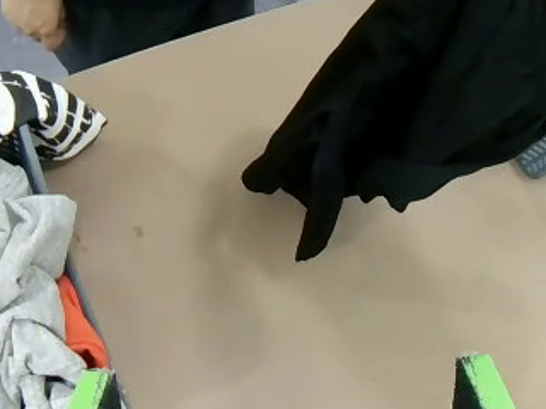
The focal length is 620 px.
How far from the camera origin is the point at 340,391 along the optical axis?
570 mm

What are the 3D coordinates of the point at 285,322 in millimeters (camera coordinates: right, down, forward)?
(12, 113, 582)

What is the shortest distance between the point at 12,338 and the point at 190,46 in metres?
0.411

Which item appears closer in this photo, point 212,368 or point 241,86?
point 212,368

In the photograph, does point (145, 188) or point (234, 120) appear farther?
point (234, 120)

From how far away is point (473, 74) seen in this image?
1.023ft

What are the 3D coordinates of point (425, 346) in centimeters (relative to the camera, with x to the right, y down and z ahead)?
(15.5, 14.6, 60.6)

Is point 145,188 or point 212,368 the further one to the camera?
point 145,188

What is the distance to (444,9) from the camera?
31.2cm

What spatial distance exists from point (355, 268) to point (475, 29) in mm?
358

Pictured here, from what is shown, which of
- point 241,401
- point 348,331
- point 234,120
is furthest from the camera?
point 234,120

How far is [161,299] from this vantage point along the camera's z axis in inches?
22.13

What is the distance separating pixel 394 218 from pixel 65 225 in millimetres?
365

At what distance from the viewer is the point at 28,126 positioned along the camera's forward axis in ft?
1.555

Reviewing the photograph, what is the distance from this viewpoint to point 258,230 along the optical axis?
23.99 inches

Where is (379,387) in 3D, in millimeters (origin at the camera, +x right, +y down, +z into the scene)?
(103, 180, 580)

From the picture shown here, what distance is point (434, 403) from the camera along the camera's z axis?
58.6cm

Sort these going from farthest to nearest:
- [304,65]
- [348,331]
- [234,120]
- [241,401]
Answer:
1. [304,65]
2. [234,120]
3. [348,331]
4. [241,401]

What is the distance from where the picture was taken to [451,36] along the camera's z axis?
0.316 metres

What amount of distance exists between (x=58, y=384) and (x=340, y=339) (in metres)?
0.296

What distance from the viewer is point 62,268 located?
0.423 metres

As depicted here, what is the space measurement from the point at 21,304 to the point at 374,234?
14.90 inches

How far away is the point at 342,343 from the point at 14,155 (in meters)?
0.353
